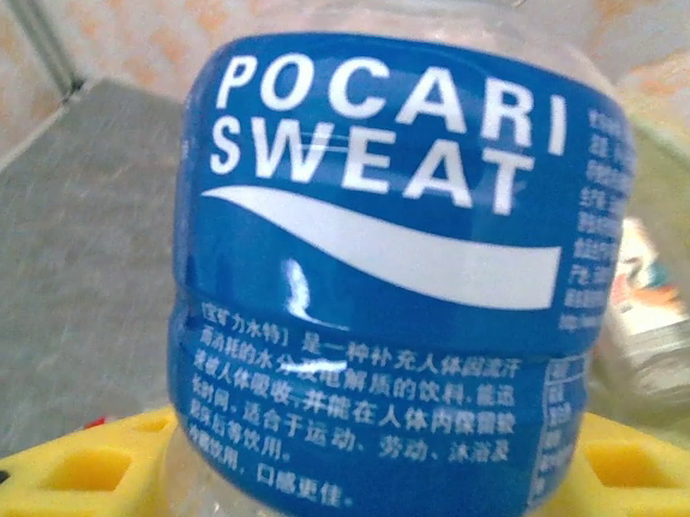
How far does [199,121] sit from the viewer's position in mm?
61

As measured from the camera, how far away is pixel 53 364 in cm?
49.3

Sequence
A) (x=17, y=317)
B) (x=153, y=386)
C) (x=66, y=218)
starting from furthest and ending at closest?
(x=66, y=218) → (x=17, y=317) → (x=153, y=386)

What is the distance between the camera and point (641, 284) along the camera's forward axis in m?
0.234

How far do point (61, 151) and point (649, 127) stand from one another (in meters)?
0.693

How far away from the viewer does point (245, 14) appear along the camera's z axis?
542mm

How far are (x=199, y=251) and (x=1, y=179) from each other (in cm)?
71.9

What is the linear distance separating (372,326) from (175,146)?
0.674 metres

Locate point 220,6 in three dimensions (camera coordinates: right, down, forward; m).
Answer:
(-0.148, -0.298, 0.545)

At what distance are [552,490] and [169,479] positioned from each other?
5.4 cm

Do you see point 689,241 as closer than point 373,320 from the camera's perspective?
No

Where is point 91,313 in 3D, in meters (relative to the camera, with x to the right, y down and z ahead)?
(-0.281, 0.061, 0.524)

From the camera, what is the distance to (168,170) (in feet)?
2.085

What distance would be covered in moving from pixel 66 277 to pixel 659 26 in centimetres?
65.3

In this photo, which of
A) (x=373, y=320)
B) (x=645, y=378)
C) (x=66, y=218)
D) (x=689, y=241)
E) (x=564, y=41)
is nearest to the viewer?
(x=373, y=320)

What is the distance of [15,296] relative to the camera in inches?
20.98

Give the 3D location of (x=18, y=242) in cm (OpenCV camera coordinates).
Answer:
(-39.7, -1.9, 57.1)

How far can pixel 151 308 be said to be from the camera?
1.733 feet

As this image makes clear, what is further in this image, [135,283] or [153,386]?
[135,283]

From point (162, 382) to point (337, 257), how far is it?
48.9cm

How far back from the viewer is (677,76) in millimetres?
413

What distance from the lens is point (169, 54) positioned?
2.104ft

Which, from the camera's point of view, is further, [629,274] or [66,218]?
[66,218]
